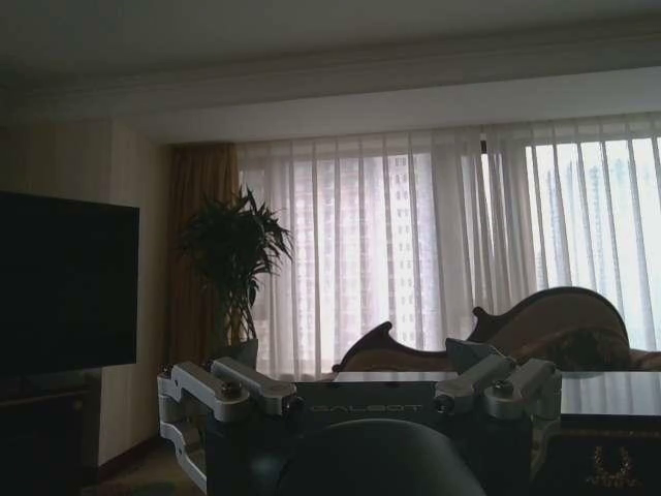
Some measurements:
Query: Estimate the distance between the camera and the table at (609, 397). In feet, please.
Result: about 3.0 ft
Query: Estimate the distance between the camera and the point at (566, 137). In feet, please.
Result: about 9.9 ft
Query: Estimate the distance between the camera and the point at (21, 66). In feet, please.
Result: about 7.8 ft
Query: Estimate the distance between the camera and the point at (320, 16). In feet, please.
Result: about 6.6 ft
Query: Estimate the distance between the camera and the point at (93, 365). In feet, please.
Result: about 7.2 ft
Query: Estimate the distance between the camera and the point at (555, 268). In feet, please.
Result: about 9.6 ft
